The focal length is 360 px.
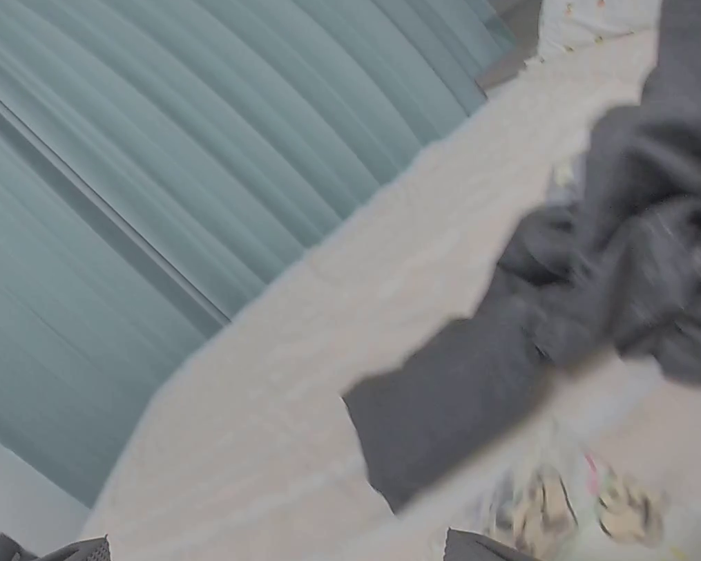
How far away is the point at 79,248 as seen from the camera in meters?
1.173

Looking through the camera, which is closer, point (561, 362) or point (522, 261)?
point (561, 362)

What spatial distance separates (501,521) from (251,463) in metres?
0.283

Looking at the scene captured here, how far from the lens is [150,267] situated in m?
1.243

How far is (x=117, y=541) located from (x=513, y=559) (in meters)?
0.618

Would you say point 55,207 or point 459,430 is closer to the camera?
point 459,430

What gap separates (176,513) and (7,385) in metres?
1.790

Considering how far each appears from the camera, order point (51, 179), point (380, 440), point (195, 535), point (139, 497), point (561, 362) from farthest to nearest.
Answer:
point (51, 179) → point (139, 497) → point (195, 535) → point (380, 440) → point (561, 362)

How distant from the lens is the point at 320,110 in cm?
121.1

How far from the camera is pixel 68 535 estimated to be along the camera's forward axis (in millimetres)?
1287

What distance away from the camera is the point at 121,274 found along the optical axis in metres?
1.228

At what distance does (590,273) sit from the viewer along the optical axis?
0.161 metres

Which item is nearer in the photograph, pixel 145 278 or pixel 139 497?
pixel 139 497

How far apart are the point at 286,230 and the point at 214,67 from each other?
2.056 feet

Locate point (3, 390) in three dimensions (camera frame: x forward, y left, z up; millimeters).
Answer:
(1249, 1801, -489)

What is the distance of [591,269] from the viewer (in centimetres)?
16.1

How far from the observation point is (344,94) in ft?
3.971

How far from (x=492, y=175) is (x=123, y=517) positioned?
2.719 feet

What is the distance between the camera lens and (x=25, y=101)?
99.0 cm

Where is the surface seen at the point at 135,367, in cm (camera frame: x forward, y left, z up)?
(133.8, 93.4, -35.1)

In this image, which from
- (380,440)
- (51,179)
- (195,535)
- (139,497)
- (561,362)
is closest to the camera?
(561,362)

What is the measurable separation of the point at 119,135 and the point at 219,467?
4.093 ft

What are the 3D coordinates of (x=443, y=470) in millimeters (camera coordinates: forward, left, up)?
(189, -58, -106)
